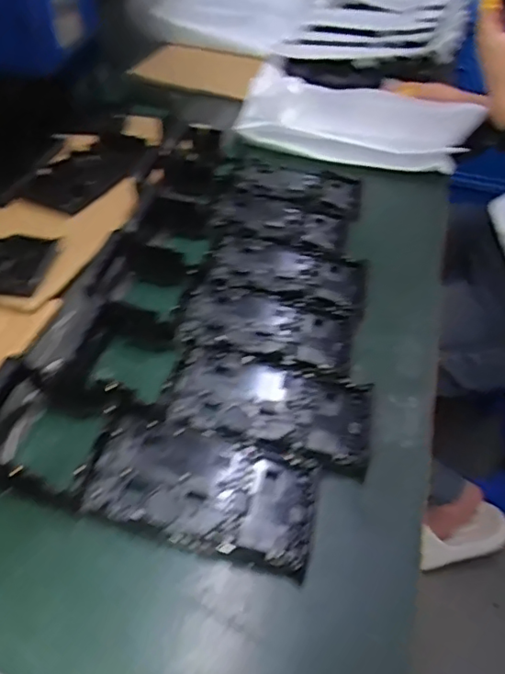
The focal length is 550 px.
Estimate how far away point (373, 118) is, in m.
0.610
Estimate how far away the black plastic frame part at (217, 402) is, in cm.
38.6
